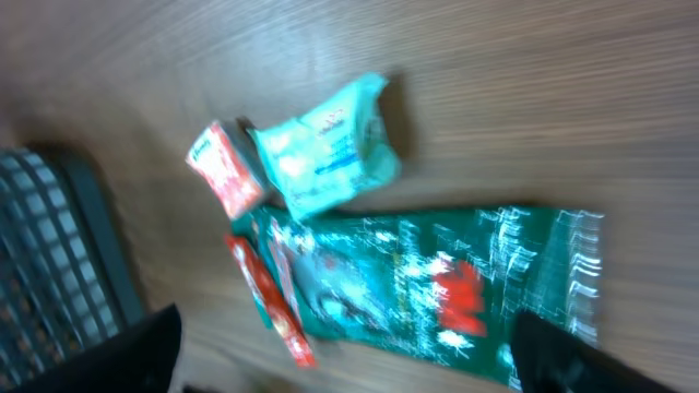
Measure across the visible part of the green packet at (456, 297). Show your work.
True size ≈ 24.9 cm
Edge pixels: (285, 297), (596, 297)
Size in the image = 596 - 285 = 311 px
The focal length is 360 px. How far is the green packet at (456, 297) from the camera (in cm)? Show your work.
Distance = focal length * true size / size in the image = 360 * 24.9 / 311 = 28.8 cm
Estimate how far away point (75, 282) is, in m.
0.448
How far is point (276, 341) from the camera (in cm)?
40.3
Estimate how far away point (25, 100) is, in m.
0.485
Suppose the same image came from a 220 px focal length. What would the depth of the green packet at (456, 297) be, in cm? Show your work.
Distance = focal length * true size / size in the image = 220 * 24.9 / 311 = 17.6 cm
